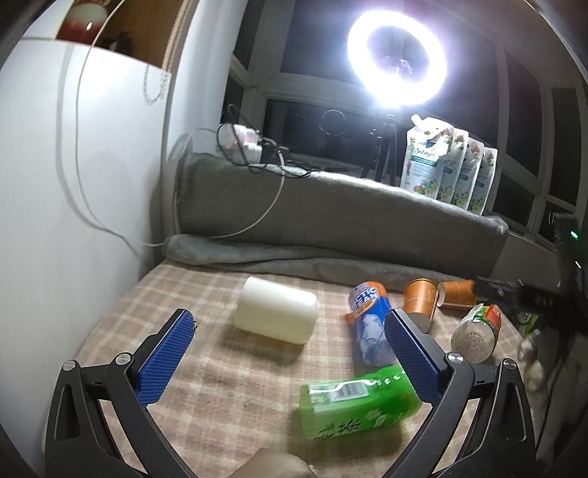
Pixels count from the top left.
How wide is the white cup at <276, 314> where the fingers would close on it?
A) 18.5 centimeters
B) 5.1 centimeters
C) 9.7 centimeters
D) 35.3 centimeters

C

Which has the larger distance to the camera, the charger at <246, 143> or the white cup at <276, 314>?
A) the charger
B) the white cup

A

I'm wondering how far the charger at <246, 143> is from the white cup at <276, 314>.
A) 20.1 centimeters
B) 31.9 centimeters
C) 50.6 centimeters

B

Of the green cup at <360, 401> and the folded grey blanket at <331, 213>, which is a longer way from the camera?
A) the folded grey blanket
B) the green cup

A

